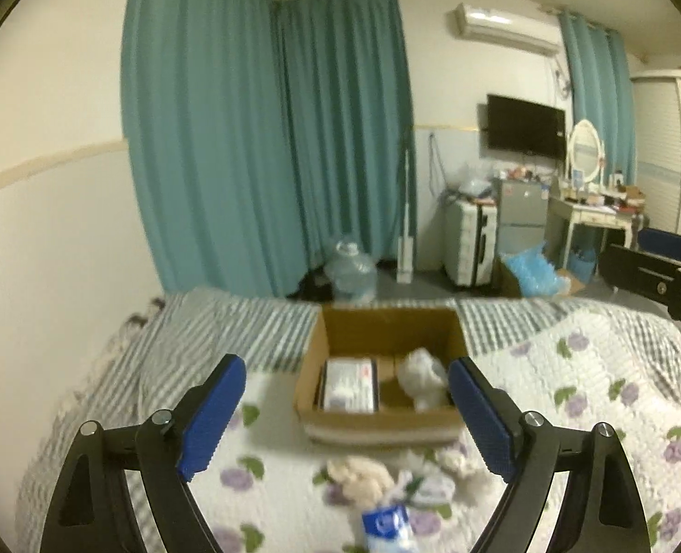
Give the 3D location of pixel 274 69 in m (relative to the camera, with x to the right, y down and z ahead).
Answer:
(-0.443, -1.395, 1.520)

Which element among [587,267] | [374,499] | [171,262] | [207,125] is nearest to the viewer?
[374,499]

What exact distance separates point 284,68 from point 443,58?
1.149m

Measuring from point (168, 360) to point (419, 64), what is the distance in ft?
7.298

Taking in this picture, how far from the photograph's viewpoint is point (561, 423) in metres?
0.284

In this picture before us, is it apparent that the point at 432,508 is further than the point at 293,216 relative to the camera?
No

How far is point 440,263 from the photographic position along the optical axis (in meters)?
2.188

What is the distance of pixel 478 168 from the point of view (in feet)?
5.872

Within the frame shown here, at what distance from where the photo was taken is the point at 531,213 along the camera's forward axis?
155.2 cm

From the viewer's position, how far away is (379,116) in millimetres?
1842

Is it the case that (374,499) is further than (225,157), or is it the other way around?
(225,157)

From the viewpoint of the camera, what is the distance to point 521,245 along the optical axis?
164.1cm

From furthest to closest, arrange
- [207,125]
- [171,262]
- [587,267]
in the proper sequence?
1. [587,267]
2. [207,125]
3. [171,262]

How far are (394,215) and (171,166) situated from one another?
1.657 metres

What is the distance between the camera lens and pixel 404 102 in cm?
176.1

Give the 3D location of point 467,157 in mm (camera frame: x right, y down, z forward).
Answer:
(920, -868, 1813)

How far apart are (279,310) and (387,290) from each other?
4.780 feet

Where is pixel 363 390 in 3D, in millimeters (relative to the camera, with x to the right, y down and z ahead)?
(31, 153, 364)

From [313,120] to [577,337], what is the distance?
205.4 centimetres

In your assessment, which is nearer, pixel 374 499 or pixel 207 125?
pixel 374 499

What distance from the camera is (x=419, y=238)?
2.142 m

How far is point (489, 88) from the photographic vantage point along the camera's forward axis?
1541 millimetres

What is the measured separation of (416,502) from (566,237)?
210.6cm
